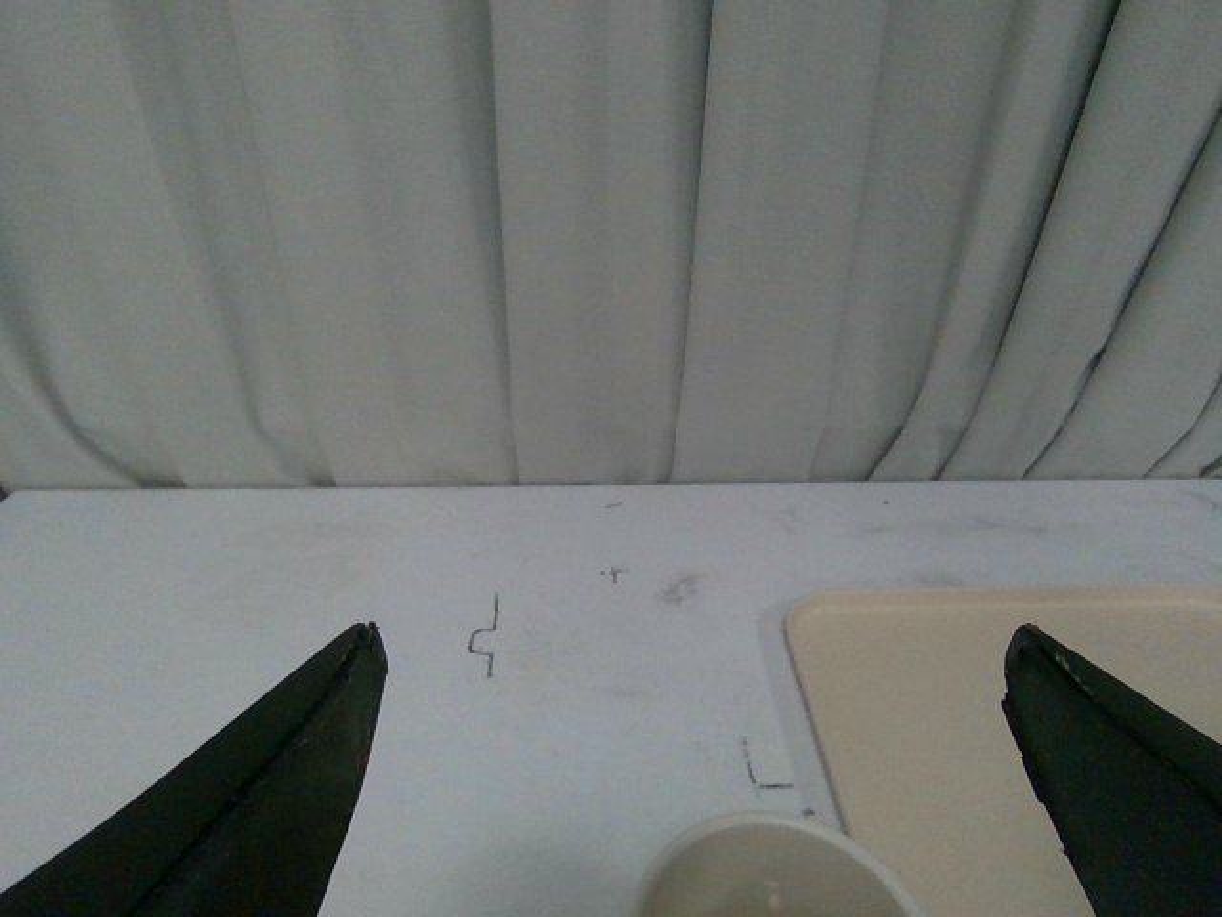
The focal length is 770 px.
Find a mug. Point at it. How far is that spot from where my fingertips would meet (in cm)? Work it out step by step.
Where the fingertips would meet: pixel (677, 630), depth ≈ 10.2 cm
Mug: pixel (772, 872), depth ≈ 26.9 cm
Ahead = object depth − fingertip depth = 26.9 − 10.2 = 16.7 cm
Right of the fingertips ≈ 4.9 cm
Down from the fingertips ≈ 12.2 cm
Distance = √(ahead² + right² + down²) = √(16.7² + 4.9² + 12.2²) = 21.3 cm
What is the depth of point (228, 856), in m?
0.067
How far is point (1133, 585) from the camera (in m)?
0.491
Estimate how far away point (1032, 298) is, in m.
0.511
